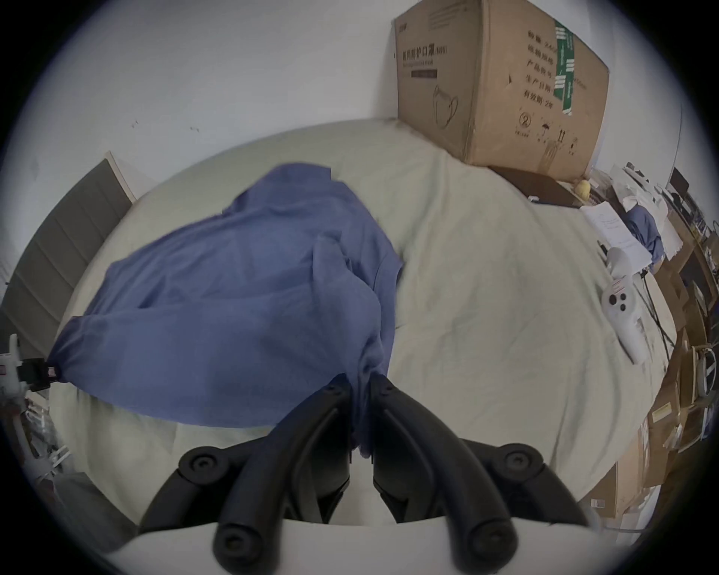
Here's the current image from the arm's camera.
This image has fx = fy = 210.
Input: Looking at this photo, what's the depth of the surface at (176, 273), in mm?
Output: 239 mm
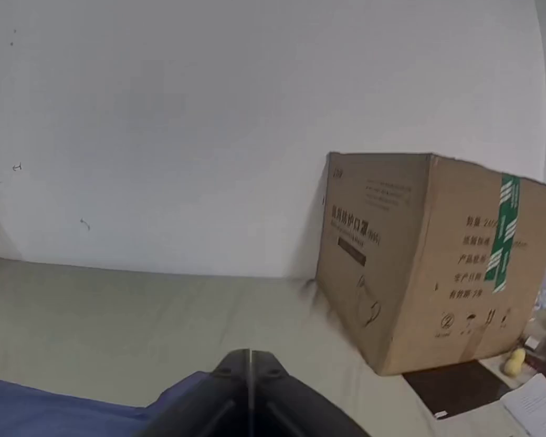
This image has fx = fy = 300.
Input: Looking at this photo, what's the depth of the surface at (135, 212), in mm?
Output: 1039 mm
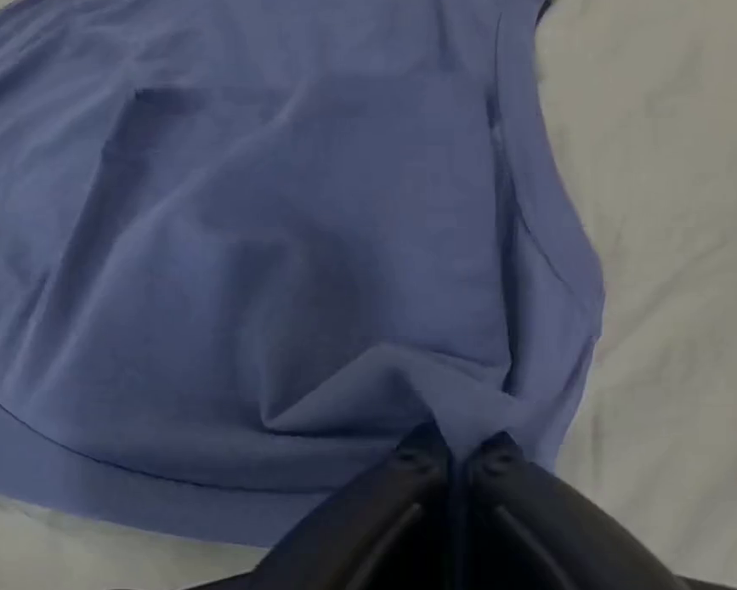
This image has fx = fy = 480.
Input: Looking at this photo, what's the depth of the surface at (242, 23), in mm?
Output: 241 mm
